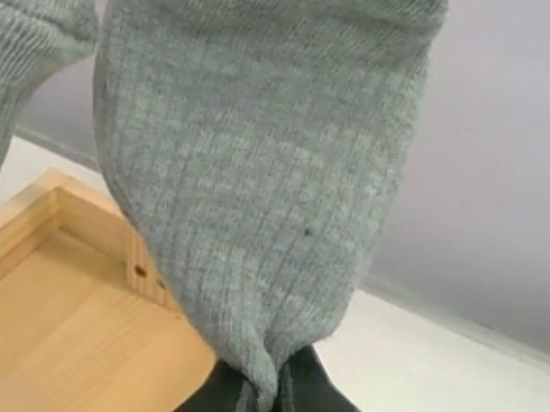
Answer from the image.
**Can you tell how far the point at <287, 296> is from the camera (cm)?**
about 12.1 cm

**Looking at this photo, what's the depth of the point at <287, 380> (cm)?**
about 11.8 cm

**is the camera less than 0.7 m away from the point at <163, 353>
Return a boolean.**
true

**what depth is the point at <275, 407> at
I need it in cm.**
about 10.8 cm

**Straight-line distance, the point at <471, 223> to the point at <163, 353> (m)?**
about 0.259 m

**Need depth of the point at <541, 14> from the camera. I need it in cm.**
about 49.0 cm

